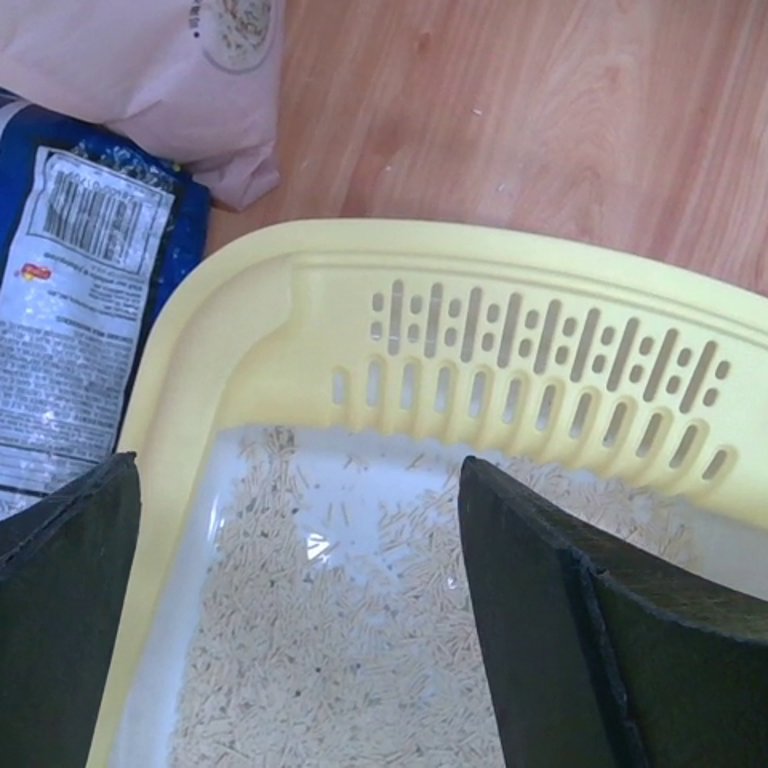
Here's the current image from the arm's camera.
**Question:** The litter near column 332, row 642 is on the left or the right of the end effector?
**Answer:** right

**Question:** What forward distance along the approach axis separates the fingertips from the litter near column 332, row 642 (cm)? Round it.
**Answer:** 3

